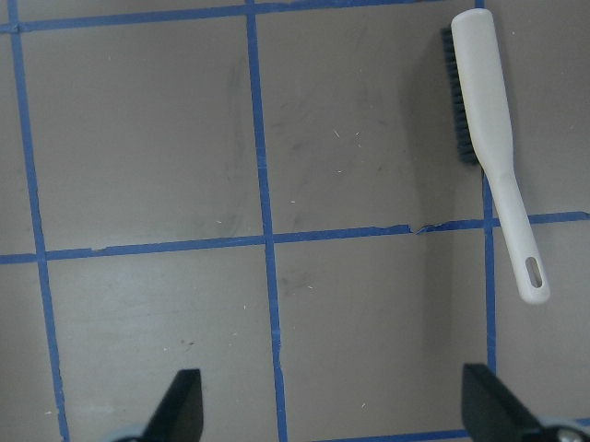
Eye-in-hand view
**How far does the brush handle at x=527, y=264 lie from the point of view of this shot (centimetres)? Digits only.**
38.6

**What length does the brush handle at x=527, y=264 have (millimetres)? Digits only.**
120

